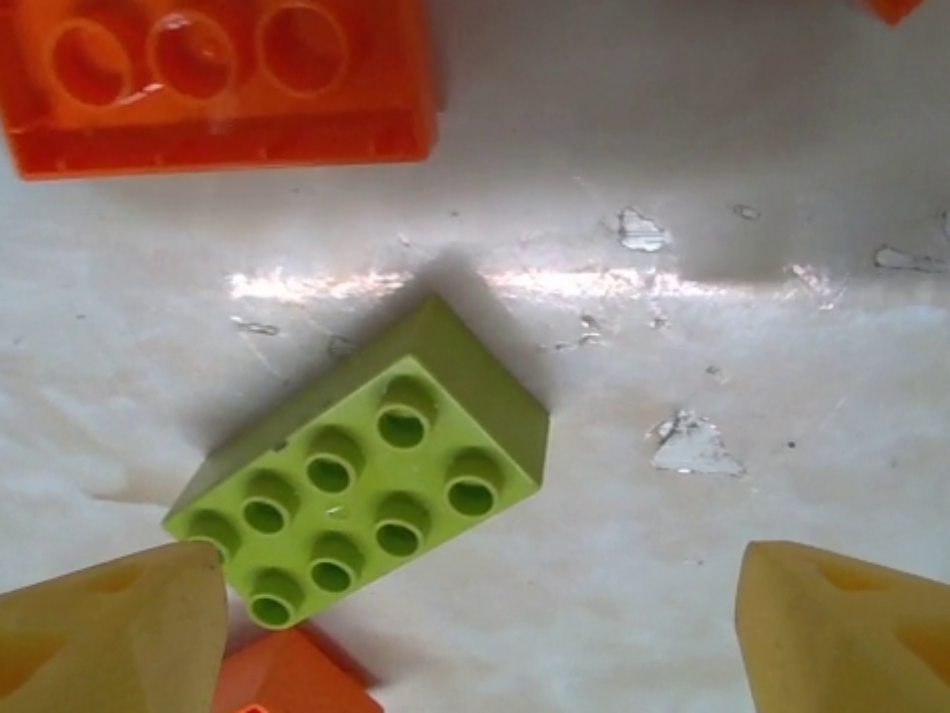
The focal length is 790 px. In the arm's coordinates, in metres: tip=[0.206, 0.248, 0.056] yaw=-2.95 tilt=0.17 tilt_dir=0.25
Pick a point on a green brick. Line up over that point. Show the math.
Green brick: pixel (416, 442)
Where the gripper would land: (520, 398)
Gap right in the picture ≈ -0.014 m
Gap up in the picture ≈ -0.001 m
Picture right, in the arm's axes = (cos(yaw), sin(yaw)) = (cos(-2.95), sin(-2.95)) = (-0.982, -0.190)
Picture up, in the arm's axes = (-sin(yaw), cos(yaw)) = (0.190, -0.982)
Move = gap right · picture right + gap up · picture up = -0.014 · (-0.982, -0.190) + (-0.001) · (0.190, -0.982) = (0.014, 0.004) m
Target = tip + move = (0.206, 0.248) + (0.014, 0.004) = (0.220, 0.252) m
Length of the move = √(0.014² + 0.004²) = 0.015 m
Already lined up (within 0.02 m)? 0.015 < 0.02, so yes
